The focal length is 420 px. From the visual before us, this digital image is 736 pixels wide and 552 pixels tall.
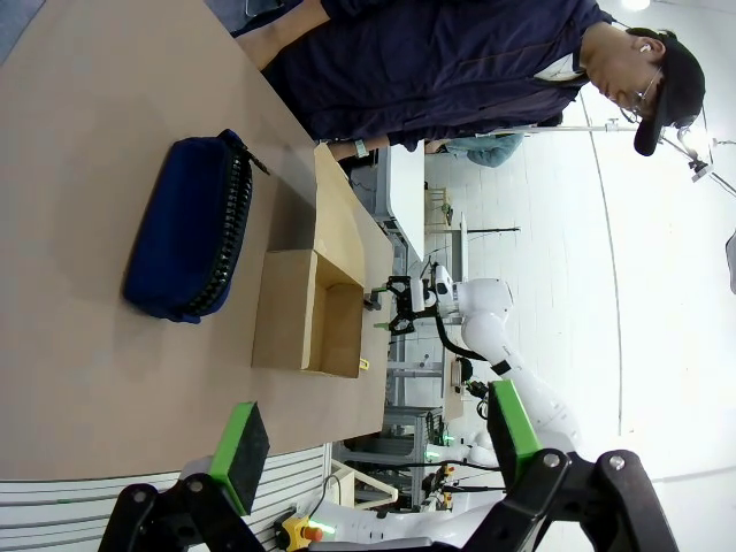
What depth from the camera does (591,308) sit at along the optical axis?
386.7 cm

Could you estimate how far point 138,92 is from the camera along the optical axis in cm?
37.7

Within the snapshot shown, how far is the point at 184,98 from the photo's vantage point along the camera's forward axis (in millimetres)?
450

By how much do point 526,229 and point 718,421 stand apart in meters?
3.015

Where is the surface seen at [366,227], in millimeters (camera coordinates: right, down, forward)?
(-9, -148, 1112)

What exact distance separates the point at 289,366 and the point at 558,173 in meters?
4.604

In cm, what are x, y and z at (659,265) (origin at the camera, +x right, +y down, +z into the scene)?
(302.7, -18.2, 362.7)

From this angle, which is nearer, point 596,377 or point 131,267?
point 131,267

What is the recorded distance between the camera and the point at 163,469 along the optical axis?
40.4 cm

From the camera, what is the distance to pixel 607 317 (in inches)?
148.47

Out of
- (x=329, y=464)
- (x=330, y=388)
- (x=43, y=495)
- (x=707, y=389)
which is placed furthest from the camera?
(x=707, y=389)

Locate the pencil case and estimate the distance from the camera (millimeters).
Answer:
(190, 230), 396 millimeters

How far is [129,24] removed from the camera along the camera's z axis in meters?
0.344

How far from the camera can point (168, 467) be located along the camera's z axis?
0.413 metres

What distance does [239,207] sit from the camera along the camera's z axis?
404 millimetres

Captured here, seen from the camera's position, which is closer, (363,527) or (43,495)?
(43,495)

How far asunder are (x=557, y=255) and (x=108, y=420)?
14.607 ft

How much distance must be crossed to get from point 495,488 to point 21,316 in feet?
9.933
